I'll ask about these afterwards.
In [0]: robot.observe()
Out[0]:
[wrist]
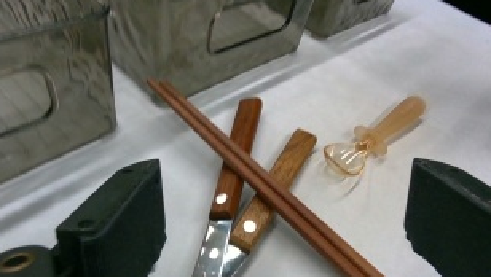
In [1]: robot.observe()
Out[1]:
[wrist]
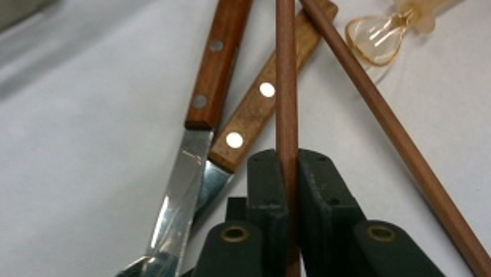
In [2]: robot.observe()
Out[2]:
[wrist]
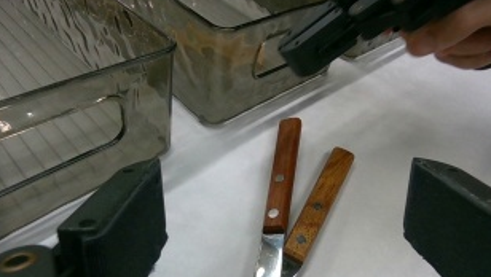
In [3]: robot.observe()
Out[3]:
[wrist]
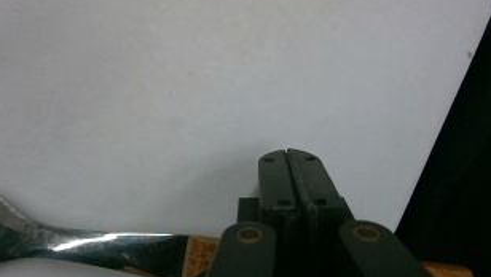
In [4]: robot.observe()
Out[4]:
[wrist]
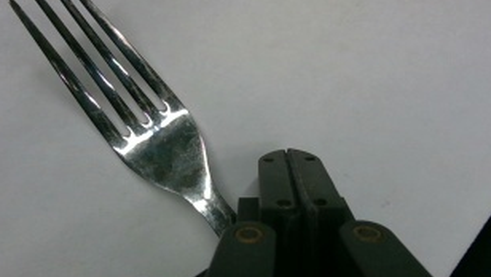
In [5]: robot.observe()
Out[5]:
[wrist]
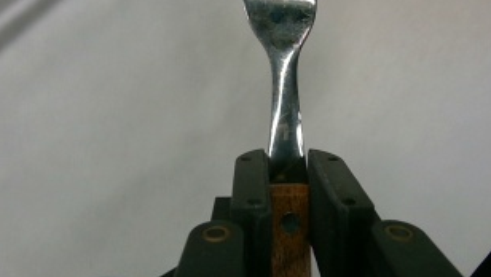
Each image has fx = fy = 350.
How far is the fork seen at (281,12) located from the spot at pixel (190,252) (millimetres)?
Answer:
approx. 66mm
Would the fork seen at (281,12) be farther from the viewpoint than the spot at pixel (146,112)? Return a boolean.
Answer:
false
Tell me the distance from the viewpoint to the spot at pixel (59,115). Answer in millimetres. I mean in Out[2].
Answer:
approx. 151mm
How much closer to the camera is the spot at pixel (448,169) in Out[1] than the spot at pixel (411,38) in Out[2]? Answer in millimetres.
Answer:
41mm
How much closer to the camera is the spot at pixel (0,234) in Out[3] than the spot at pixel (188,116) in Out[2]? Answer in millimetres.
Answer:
165mm
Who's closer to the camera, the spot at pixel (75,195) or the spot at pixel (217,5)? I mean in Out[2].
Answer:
the spot at pixel (75,195)
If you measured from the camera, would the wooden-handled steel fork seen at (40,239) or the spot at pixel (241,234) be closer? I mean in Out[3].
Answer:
the spot at pixel (241,234)
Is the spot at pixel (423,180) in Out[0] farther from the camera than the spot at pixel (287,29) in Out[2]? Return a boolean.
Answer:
false
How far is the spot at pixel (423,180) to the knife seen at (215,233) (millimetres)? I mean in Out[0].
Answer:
approx. 105mm
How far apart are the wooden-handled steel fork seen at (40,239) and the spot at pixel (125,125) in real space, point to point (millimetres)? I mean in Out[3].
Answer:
approx. 39mm
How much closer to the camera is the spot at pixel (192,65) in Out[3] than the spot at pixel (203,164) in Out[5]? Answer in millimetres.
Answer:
28mm
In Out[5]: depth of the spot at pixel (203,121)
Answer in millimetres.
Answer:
approx. 150mm
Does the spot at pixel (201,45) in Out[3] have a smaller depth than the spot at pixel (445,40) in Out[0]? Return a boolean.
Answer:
true
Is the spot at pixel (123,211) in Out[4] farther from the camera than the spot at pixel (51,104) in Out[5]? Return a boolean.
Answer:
false
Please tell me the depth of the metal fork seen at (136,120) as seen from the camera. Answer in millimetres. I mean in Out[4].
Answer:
approx. 106mm
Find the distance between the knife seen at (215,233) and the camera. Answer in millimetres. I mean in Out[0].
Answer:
approx. 167mm
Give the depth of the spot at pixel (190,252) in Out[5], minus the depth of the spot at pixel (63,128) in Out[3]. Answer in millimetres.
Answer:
-40mm
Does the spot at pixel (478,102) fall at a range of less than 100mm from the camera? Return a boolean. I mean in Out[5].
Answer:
false
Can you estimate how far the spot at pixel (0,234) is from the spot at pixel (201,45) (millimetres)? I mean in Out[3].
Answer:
approx. 81mm
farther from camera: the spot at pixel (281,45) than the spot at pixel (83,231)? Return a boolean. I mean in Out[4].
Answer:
true
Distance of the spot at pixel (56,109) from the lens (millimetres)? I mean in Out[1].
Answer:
approx. 144mm
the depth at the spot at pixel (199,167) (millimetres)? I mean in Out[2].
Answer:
approx. 223mm
